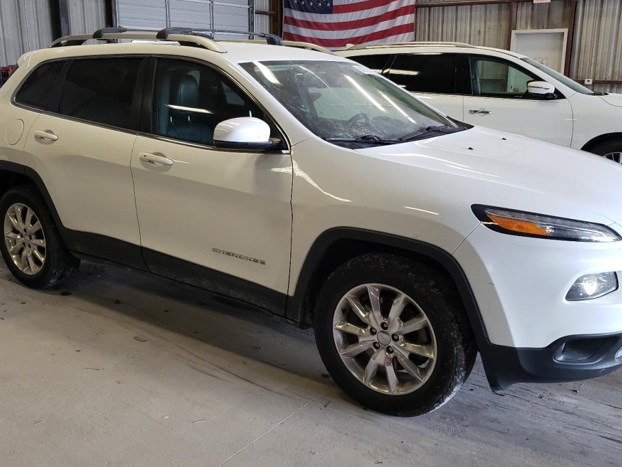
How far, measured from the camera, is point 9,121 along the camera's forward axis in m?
4.10

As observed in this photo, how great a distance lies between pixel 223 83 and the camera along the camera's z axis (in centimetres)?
313

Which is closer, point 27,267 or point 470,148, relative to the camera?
point 470,148

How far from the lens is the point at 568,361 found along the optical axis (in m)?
2.36

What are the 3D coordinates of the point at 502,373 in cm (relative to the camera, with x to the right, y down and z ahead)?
(75, 55, 239)

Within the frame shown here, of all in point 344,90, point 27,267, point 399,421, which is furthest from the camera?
point 27,267

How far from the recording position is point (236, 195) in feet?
9.68

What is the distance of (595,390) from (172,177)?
7.85 ft

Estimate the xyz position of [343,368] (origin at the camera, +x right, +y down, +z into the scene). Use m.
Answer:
(0.15, 0.62, 2.80)

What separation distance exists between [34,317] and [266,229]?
1894 millimetres

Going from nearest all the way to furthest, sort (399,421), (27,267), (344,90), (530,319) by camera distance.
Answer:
(530,319) → (399,421) → (344,90) → (27,267)

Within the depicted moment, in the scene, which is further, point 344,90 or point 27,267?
point 27,267

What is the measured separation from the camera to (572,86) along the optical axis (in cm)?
716

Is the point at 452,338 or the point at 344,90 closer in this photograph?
the point at 452,338

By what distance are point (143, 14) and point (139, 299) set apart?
11.2 metres

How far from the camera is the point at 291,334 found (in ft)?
12.0

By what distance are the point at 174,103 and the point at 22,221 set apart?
64.4 inches

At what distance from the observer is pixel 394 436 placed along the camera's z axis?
103 inches

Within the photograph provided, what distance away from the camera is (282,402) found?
2.90 m

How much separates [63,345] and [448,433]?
2.17m

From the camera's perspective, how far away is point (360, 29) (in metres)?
15.1

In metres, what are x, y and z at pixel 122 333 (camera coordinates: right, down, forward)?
(-1.12, 0.59, 3.66)

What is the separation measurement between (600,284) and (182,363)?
2.09 m
